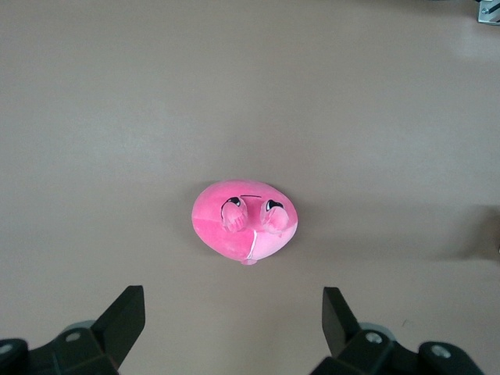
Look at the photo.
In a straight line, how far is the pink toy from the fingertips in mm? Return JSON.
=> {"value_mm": 291}
